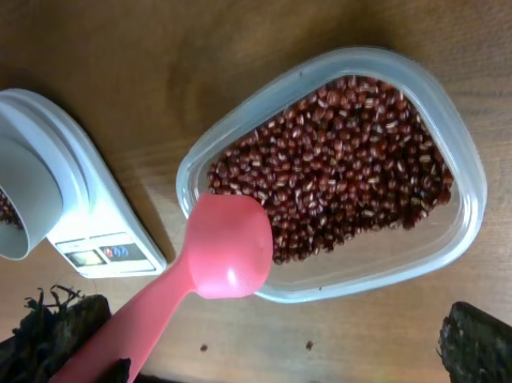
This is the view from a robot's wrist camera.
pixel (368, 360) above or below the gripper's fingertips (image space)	below
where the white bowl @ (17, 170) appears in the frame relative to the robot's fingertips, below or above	above
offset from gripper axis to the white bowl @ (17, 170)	left by 225 mm, down by 35 mm
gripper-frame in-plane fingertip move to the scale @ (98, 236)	left by 200 mm, down by 129 mm
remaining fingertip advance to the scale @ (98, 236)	244 mm
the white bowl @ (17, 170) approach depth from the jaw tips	199 mm
